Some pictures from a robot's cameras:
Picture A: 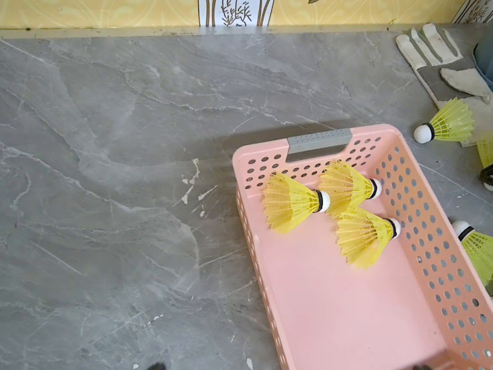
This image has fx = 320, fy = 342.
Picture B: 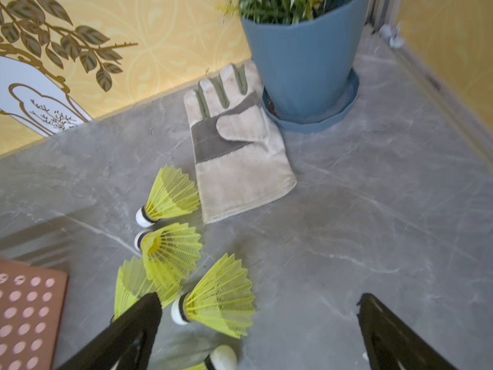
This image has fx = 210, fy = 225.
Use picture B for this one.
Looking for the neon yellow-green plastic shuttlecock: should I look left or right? left
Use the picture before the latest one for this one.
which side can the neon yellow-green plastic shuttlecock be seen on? right
